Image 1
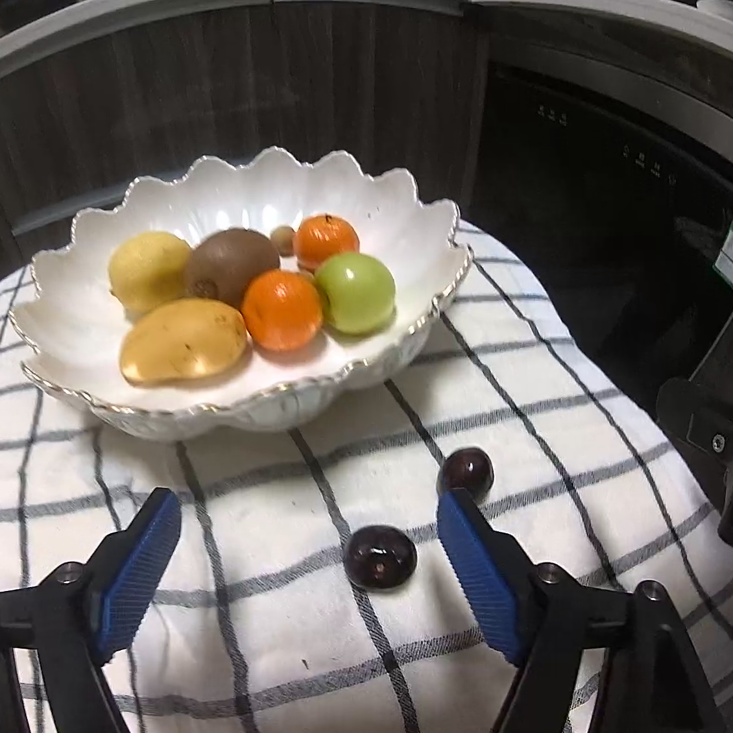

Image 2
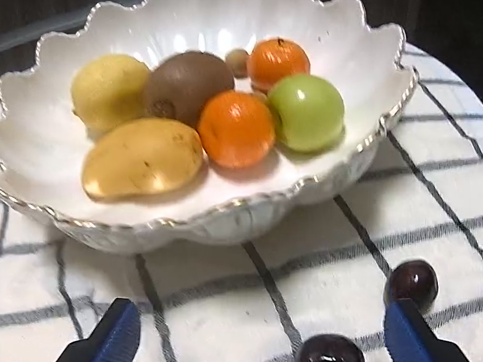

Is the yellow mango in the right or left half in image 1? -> left
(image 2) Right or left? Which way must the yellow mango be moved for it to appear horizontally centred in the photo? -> right
